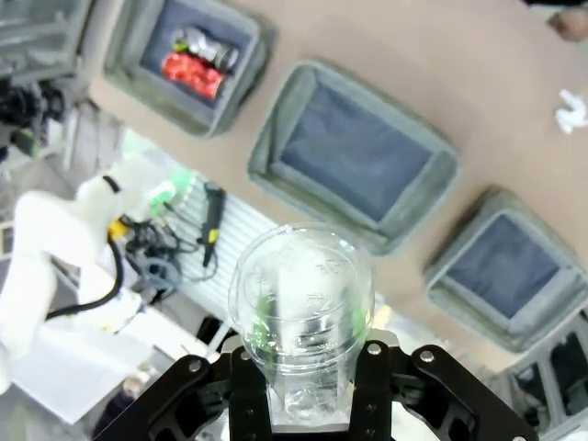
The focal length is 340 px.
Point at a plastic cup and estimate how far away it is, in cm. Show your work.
Position in the image: (300, 303)
Edge pixels: (229, 300), (365, 339)
Apparent span = sqrt((365 - 229)^2 + (339 - 300)^2) = 141 px
Real span ≈ 4.6 cm
Depth = focal length * real span / apparent span = 340 * 4.6 / 141 = 11.1 cm
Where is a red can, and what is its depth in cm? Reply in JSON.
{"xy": [182, 68], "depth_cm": 51.9}
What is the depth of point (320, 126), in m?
0.540
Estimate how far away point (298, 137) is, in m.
0.559
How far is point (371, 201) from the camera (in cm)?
57.4
